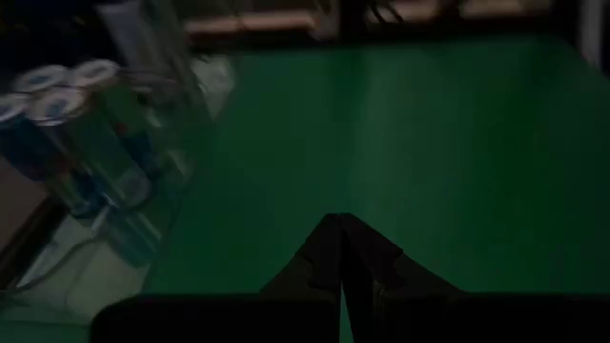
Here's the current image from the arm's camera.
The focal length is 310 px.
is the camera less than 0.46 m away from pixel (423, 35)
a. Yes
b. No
b
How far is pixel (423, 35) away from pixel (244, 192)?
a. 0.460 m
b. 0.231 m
a
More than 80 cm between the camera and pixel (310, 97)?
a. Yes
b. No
b
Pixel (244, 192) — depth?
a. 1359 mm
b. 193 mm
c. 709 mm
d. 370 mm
d
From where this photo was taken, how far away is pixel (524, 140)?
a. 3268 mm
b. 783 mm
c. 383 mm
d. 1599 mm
c
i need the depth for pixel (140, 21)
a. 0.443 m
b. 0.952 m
a
